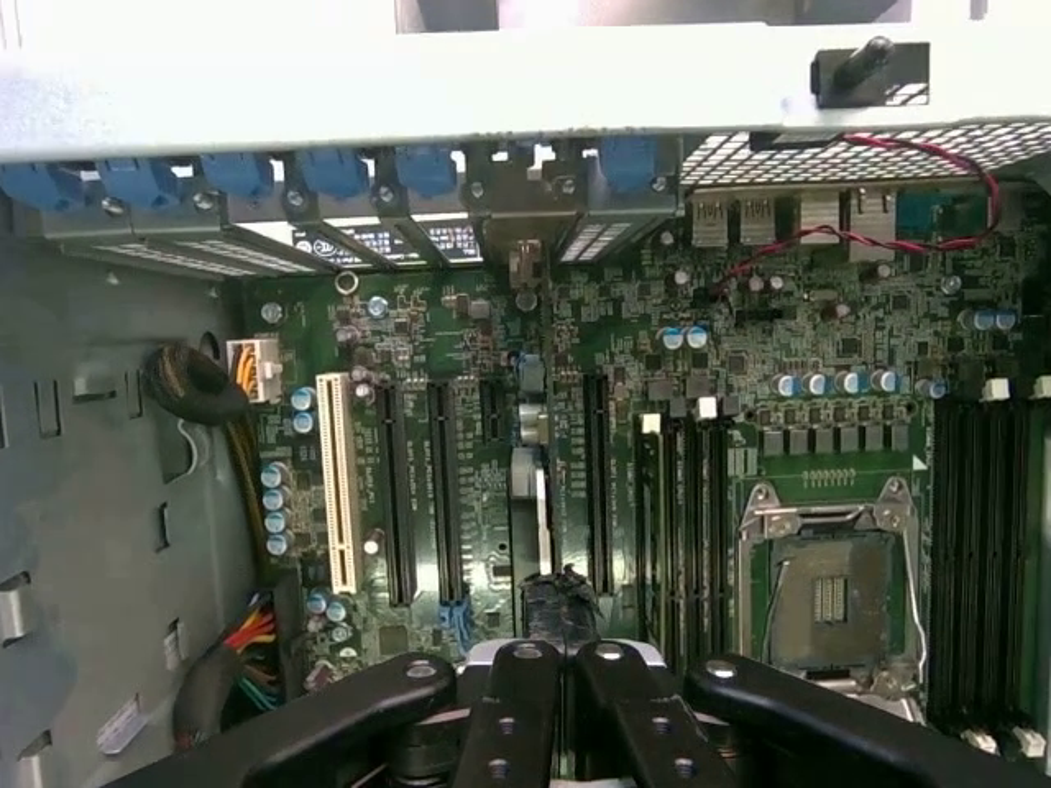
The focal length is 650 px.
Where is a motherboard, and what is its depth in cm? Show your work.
Location: (692, 439)
Endpoints: (264, 466), (944, 448)
Apparent size = √((944 − 264)² + (466 − 448)²) = 680 px
Actual size ≈ 27.4 cm
Distance = focal length × actual size ÷ apparent size = 650 × 27.4 ÷ 680 = 26.2 cm
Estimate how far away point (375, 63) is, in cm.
10.3
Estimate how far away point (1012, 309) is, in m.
0.26
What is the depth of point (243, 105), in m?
0.10
